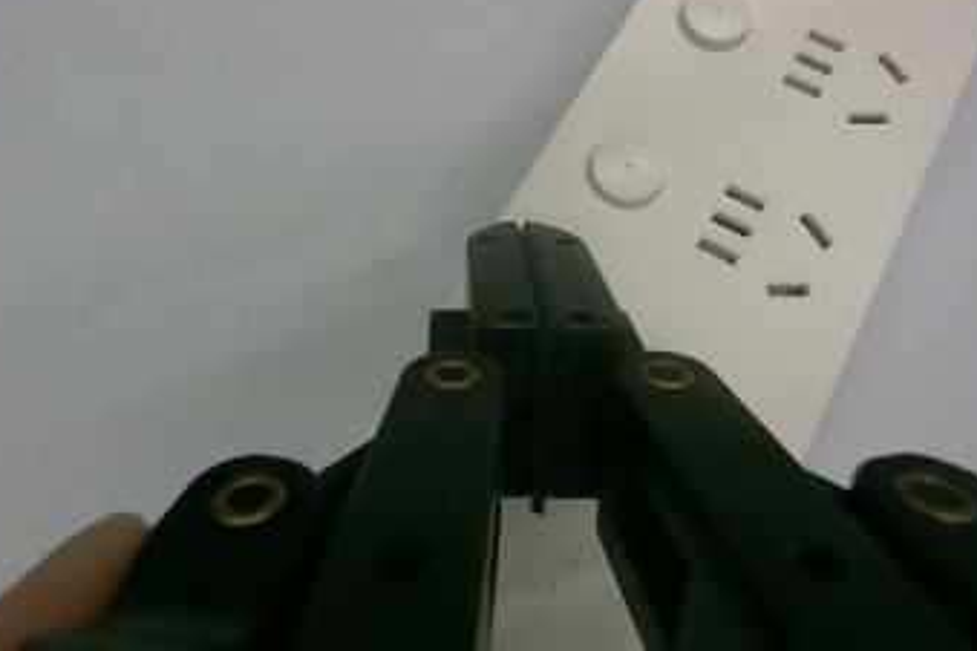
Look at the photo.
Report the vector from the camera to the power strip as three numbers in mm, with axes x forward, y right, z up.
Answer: 125, 58, 26
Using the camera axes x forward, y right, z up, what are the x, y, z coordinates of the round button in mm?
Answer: 125, 31, 27
